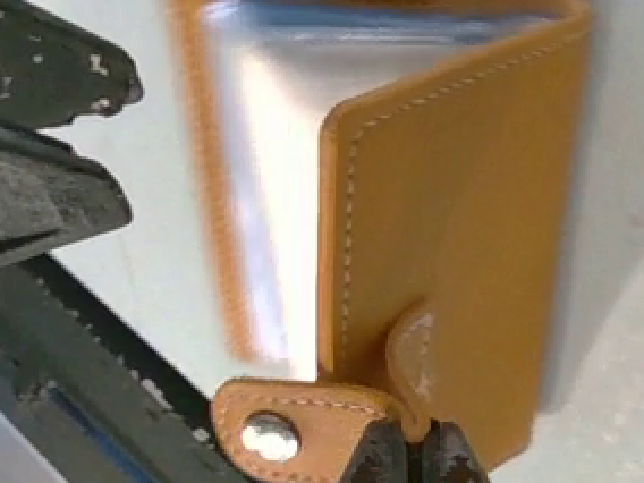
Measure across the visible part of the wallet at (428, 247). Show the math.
True size ≈ 7.5 cm
Edges: (211, 231), (557, 257)
Size in pixels = √((557 − 211)² + (257 − 231)²) = 347 px
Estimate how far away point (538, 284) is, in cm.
20.1
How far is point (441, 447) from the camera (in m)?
0.13
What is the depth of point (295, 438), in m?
0.16
